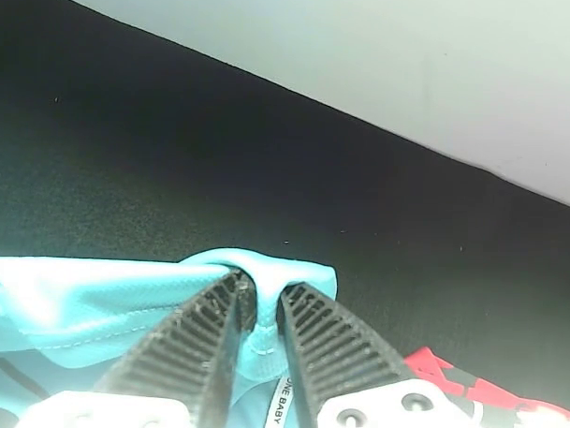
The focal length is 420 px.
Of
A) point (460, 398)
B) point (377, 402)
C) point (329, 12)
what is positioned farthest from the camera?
point (329, 12)

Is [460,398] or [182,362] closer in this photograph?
[182,362]

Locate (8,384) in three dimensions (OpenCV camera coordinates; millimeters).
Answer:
(-133, 82, 207)

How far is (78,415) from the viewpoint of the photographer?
0.241 ft

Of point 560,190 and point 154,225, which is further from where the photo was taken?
point 560,190

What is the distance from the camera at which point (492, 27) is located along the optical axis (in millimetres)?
244

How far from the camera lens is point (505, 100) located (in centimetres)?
28.0

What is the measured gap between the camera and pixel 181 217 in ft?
0.883

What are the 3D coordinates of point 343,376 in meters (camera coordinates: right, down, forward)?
(0.012, 0.033, 0.089)

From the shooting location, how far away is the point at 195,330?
101 mm

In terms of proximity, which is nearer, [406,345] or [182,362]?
[182,362]

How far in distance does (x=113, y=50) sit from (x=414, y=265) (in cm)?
26.3

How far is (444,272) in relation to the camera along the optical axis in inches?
11.26

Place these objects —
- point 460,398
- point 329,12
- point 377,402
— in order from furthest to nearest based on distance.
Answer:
point 329,12, point 460,398, point 377,402

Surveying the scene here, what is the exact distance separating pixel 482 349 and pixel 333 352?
21.4cm

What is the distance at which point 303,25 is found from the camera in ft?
0.935

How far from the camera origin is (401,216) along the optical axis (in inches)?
11.71

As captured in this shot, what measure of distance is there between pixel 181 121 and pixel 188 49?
0.069 m

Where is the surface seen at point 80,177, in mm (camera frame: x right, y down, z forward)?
(-128, -23, 267)

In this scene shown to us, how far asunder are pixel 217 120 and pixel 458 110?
0.169 metres

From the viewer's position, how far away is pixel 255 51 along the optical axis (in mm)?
313

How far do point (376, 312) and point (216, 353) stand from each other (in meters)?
0.189

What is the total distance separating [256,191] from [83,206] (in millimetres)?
107
